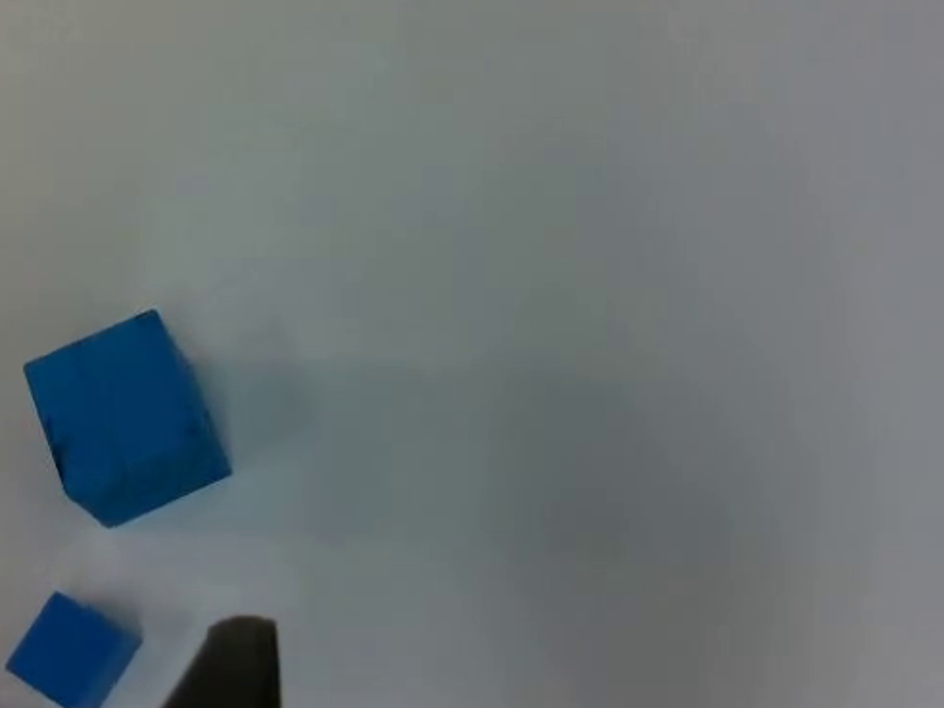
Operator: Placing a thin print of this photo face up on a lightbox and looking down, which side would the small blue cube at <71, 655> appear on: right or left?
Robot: left
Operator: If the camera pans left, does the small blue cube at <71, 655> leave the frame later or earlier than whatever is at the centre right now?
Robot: later
